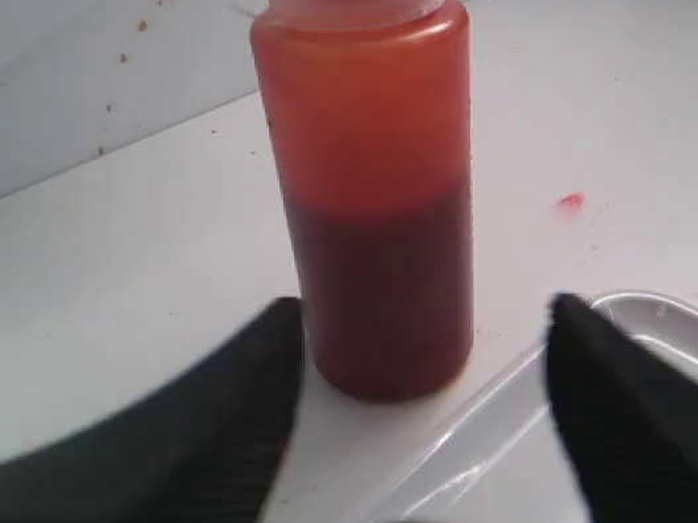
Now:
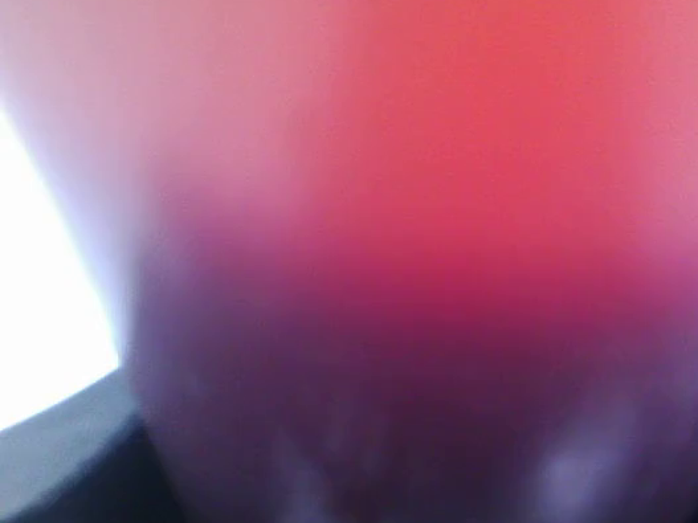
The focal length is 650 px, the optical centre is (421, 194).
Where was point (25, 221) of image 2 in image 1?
[198, 256]
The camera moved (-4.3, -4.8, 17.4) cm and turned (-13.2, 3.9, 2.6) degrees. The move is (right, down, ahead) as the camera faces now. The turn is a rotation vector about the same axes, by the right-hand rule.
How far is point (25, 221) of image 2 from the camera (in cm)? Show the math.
Same point in image 1: (198, 256)
Lens distortion: small
Corrected for the turn = (198, 256) rotated by (13.2, -3.9, -2.6) degrees = (146, 117)
Parallax in x = 146 − 25 = 121 px
Pixels from centre = 146 − 421 = -275 px
Depth = (focal length × move right − pixels from centre × move ahead) / parallax = (650 × (-4.3) − (-275) × 17.4) / 121 = (-2795 − (-4785)) / 121 = 1990 / 121 = 16.4 cm
